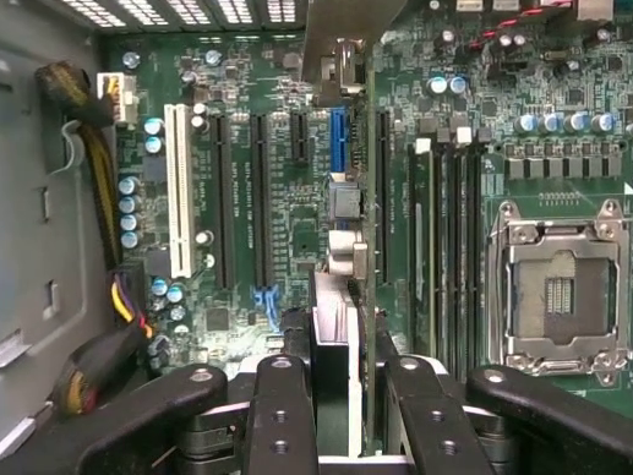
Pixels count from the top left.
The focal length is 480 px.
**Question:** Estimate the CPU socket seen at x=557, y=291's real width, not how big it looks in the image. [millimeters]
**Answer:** Maybe 77 millimeters.

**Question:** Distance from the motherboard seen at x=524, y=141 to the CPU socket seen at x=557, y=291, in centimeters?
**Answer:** approx 8.2 centimeters

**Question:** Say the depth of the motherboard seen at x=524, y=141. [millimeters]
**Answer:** Depth: 250 millimeters.

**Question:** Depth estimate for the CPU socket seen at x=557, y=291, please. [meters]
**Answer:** Around 0.253 meters.

